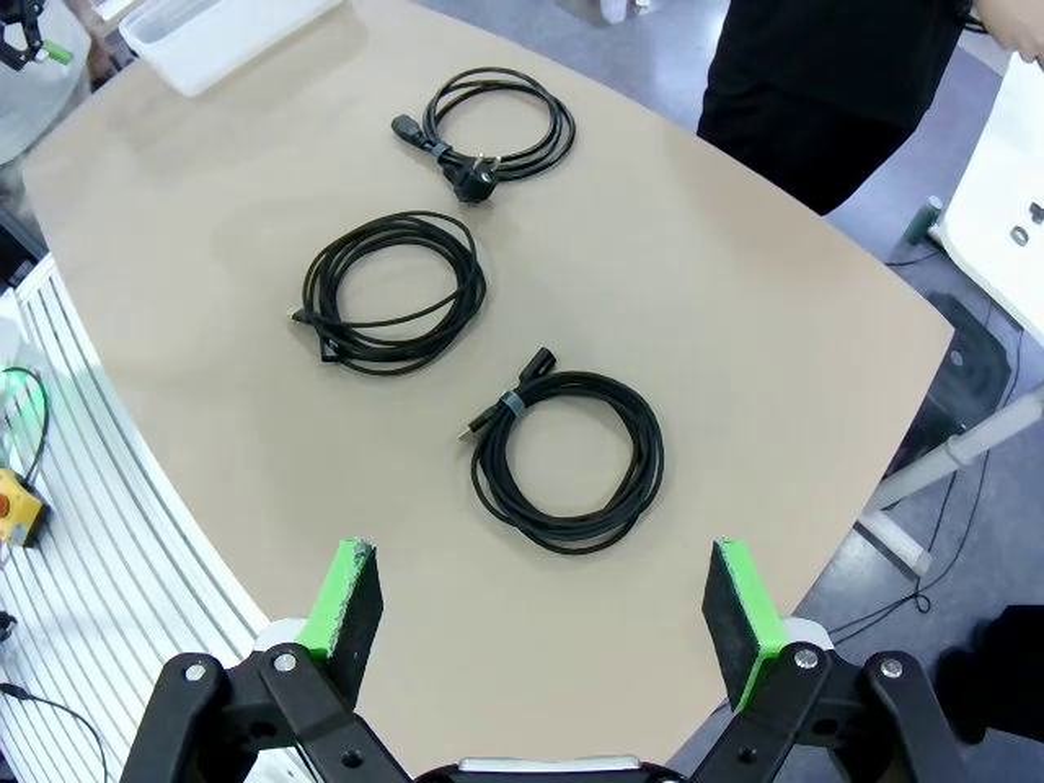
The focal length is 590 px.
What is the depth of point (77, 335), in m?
0.700
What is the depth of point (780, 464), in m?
0.427
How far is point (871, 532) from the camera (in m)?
1.179
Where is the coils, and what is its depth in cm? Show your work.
Pixel: (570, 455)
Edges: (505, 522), (634, 390)
Size in pixels = sqrt((634 - 505)^2 + (522 - 390)^2) = 185 px
True size ≈ 13.5 cm
Distance = focal length * true size / size in pixels = 590 * 13.5 / 185 = 43.1 cm
